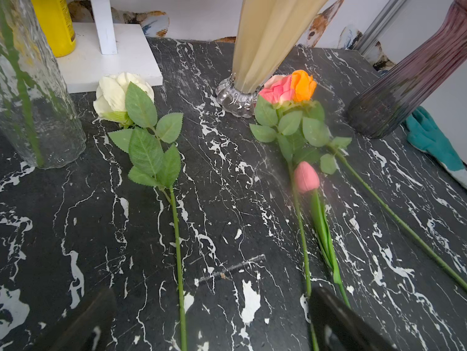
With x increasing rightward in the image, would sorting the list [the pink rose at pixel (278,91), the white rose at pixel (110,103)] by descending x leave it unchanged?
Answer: Yes
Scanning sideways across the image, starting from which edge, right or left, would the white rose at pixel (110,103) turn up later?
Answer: Right
